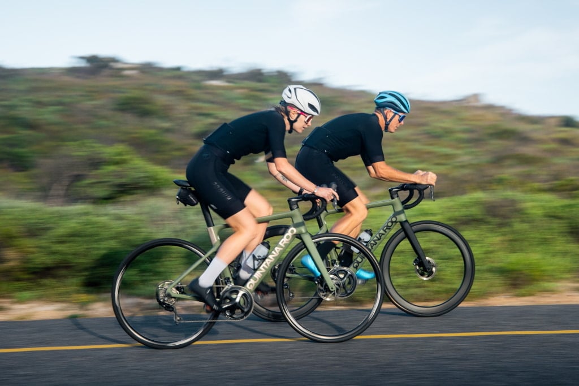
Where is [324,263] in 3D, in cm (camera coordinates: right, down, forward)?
(31, 62, 581)

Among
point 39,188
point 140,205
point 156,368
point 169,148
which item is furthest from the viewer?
point 169,148

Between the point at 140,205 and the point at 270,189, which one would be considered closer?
the point at 140,205

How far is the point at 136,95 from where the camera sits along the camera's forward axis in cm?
2212

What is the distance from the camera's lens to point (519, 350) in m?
5.03

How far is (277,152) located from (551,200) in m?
6.09

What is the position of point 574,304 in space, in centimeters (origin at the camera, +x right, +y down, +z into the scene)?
(286, 112, 663)

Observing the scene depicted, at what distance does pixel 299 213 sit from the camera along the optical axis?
18.3 ft

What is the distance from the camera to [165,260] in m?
5.84

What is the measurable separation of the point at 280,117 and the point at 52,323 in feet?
10.1

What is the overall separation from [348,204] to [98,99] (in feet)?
59.2

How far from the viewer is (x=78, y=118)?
19.9m

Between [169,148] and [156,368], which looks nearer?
[156,368]

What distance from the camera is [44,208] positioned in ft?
28.0

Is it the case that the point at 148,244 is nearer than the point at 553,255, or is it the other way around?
the point at 148,244

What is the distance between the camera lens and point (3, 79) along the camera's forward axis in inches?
996

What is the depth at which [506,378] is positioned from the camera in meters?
4.38

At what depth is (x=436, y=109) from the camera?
83.9 feet

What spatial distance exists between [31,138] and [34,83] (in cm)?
896

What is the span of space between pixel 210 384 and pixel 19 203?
538 centimetres

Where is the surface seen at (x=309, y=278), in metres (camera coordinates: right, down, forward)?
(0.17, 0.75, 5.79)

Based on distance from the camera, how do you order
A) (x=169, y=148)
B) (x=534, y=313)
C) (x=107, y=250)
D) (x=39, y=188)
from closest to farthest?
(x=534, y=313) → (x=107, y=250) → (x=39, y=188) → (x=169, y=148)

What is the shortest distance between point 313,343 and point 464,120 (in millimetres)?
19319
